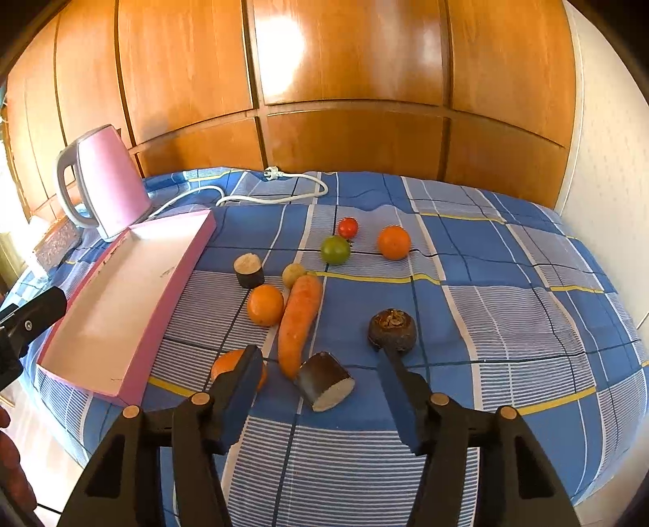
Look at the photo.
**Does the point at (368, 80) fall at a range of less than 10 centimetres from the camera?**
No.

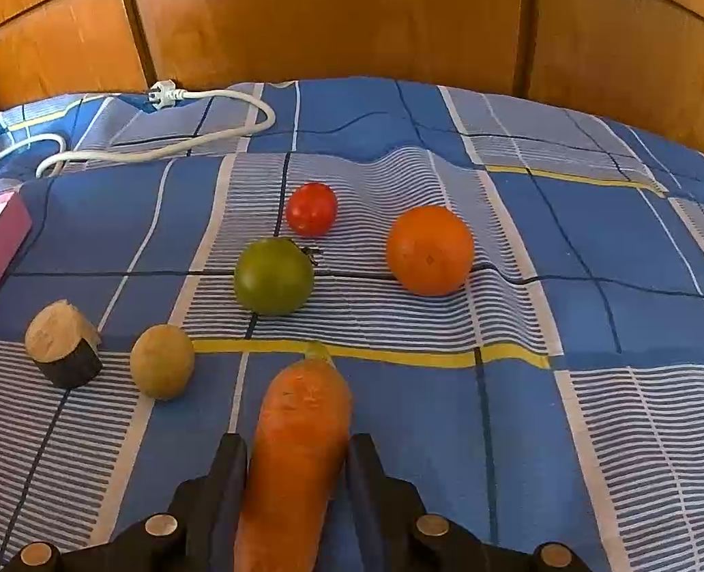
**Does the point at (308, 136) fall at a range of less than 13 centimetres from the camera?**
No.

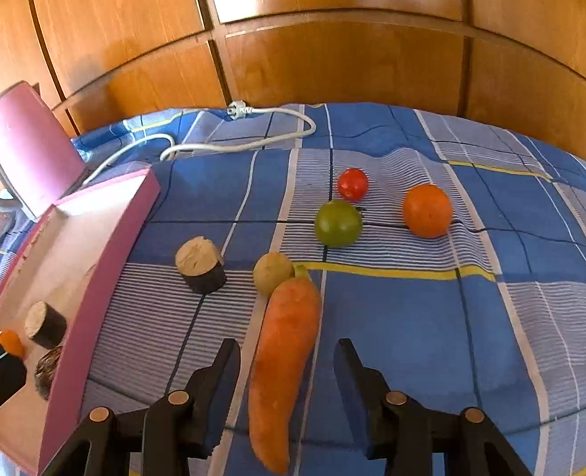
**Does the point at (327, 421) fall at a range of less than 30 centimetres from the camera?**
Yes.

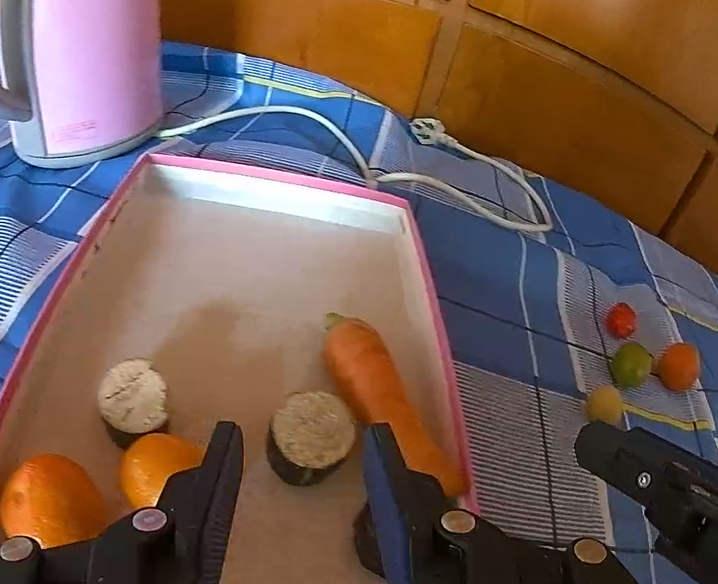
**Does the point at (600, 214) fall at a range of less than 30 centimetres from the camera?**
No.

